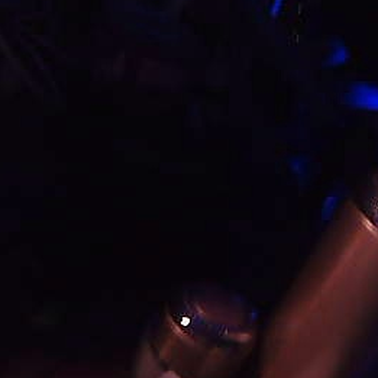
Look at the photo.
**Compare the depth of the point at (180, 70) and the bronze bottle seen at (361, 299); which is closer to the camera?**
the bronze bottle seen at (361, 299)

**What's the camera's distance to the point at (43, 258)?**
about 48.5 cm

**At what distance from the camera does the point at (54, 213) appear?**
about 53.0 cm

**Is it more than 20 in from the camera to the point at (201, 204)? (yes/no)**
yes

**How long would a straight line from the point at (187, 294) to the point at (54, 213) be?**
about 16.0 cm

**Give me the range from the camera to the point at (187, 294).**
about 41.8 cm

